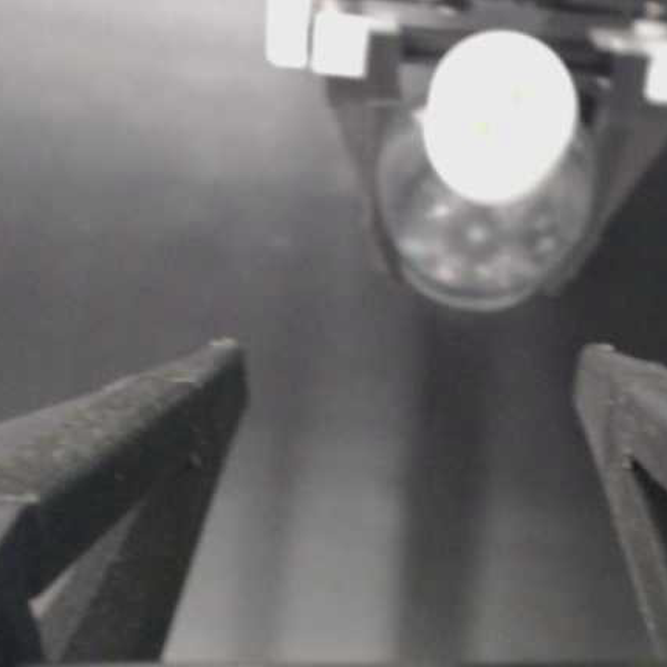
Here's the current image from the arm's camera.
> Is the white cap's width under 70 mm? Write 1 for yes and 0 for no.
1
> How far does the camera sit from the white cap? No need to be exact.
229 mm
